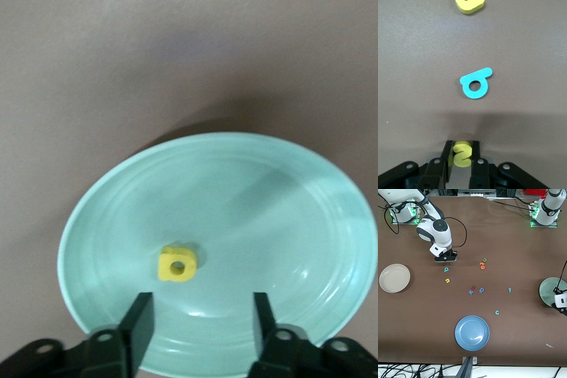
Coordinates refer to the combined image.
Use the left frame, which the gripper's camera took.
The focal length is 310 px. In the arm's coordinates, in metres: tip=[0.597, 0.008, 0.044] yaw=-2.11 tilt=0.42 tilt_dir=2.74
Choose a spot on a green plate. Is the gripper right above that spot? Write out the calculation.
Green plate: at (322, 236)
Where the gripper would land: (201, 251)
Error right in the image ≈ 0.080 m
Error up in the image ≈ 0.009 m
Image right, in the arm's axes = (cos(yaw), sin(yaw)) = (cos(-2.11), sin(-2.11)) = (-0.513, -0.858)
Image up, in the arm's axes = (-sin(yaw), cos(yaw)) = (0.858, -0.513)
Move = error right × image right + error up × image up = 0.080 × (-0.513, -0.858) + 0.009 × (0.858, -0.513) = (-0.033, -0.073) m
Goal = tip + move = (0.597, 0.008) + (-0.033, -0.073) = (0.564, -0.065) m
Length of the move = √((-0.033)² + (-0.073)²) = 0.080 m
Lined up (within 0.02 m)? 0.080 ≥ 0.02, so no
